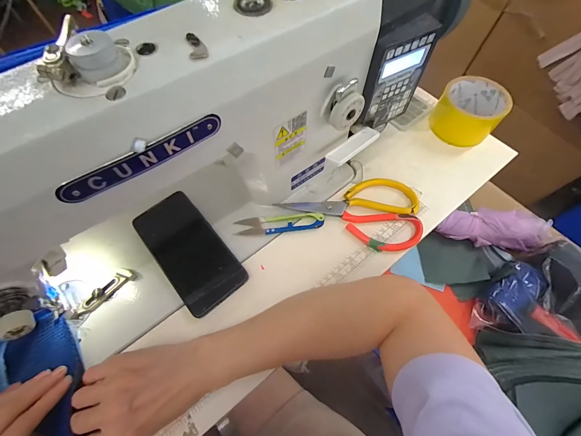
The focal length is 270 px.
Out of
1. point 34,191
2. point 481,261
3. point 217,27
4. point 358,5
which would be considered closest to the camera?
point 34,191

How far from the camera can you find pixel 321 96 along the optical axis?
0.27 meters

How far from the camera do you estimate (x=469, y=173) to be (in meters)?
0.40

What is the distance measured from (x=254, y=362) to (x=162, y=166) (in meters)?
0.20

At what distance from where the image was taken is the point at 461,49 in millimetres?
1009

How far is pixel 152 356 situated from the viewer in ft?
0.84

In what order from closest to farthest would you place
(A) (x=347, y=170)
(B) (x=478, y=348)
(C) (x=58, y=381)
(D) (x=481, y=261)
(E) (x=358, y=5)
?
1. (E) (x=358, y=5)
2. (C) (x=58, y=381)
3. (A) (x=347, y=170)
4. (B) (x=478, y=348)
5. (D) (x=481, y=261)

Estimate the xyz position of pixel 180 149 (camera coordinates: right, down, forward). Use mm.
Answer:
(-84, -53, 209)

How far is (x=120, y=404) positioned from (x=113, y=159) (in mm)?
204

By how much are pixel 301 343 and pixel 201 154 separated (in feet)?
0.66

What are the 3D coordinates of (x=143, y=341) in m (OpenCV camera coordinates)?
(-0.167, 0.140, 0.309)

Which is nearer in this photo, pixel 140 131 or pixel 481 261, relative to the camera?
pixel 140 131

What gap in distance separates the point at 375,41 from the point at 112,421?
1.337ft

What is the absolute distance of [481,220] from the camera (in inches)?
21.92

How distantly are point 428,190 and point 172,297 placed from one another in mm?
374

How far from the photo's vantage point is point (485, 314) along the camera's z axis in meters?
0.51

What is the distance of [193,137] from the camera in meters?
0.21

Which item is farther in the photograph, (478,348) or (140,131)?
(478,348)

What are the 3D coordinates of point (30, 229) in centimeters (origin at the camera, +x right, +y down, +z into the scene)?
(-18.0, 0.8, 18.8)

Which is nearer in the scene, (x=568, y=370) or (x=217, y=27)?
(x=217, y=27)

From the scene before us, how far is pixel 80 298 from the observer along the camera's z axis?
1.085 feet

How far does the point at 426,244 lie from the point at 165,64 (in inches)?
22.97

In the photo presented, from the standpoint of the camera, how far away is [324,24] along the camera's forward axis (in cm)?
21.4
